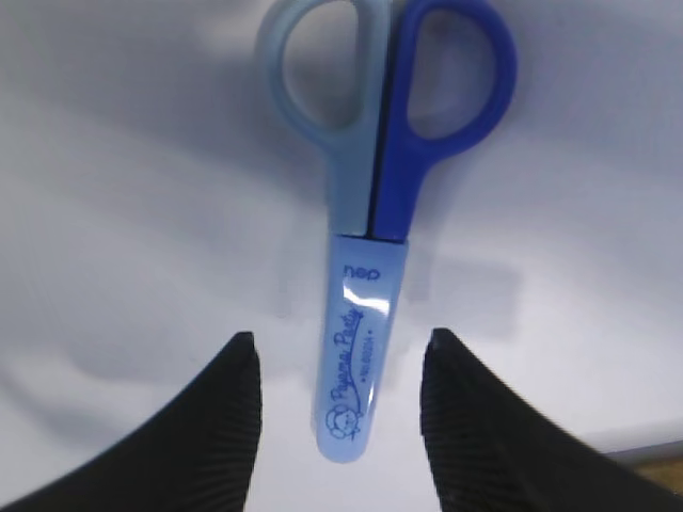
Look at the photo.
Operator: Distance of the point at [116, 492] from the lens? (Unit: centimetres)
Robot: Looks like 6.3 cm.
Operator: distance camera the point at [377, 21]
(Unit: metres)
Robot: Approximately 0.109 m.
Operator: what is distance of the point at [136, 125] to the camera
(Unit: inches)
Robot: Depth: 4.9 in.
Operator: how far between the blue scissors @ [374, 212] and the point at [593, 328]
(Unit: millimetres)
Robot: The distance is about 63 mm.
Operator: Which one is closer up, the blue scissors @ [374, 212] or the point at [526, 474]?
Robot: The point at [526, 474] sits closer.
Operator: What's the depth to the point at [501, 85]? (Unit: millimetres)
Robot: 112 mm, roughly.
